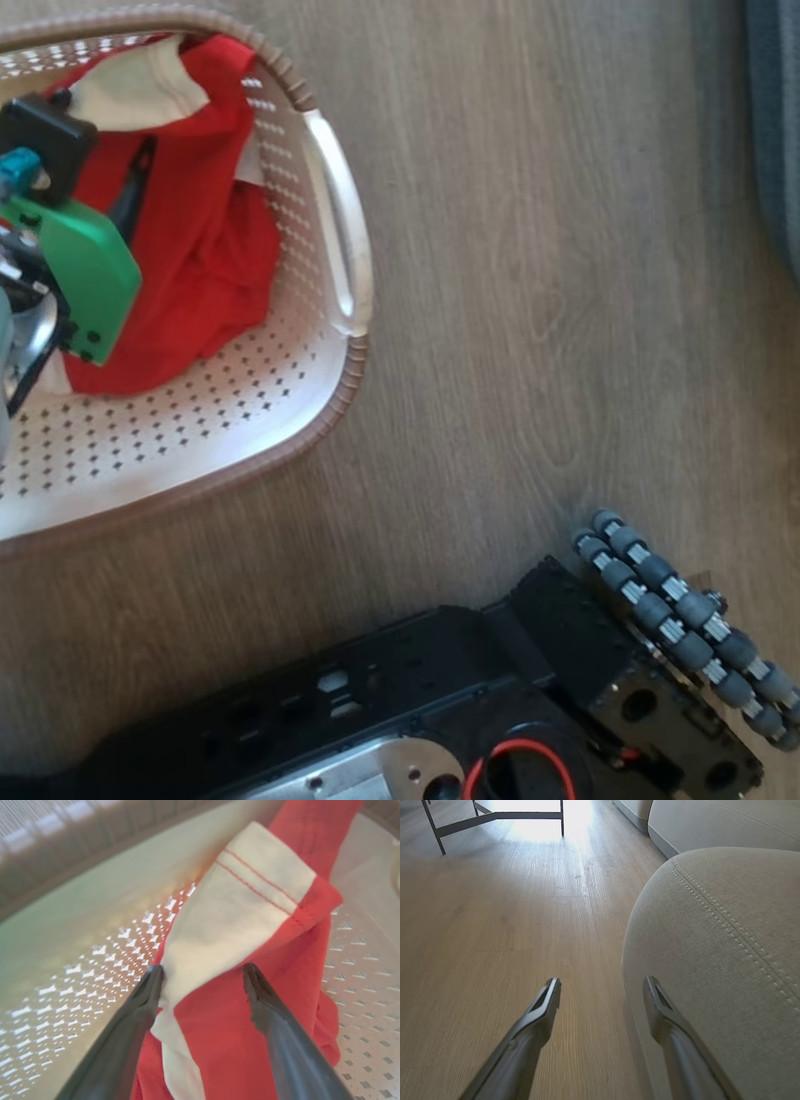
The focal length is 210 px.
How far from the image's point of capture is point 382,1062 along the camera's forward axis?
13.6 centimetres

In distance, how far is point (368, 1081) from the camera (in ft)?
0.485

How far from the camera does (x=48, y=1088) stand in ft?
0.520

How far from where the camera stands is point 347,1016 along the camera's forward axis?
14.8cm

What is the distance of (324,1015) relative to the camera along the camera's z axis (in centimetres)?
15.5

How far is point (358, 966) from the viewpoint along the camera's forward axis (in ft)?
0.386

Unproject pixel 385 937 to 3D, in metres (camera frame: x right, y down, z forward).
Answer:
(0.093, -0.006, 0.095)

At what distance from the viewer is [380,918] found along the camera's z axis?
0.298ft

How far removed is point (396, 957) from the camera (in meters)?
0.097

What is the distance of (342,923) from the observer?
108 millimetres

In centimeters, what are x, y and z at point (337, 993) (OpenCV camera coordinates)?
(10.1, 3.2, 14.4)

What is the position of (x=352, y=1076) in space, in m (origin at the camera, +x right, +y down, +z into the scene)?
(0.125, 0.105, 0.160)
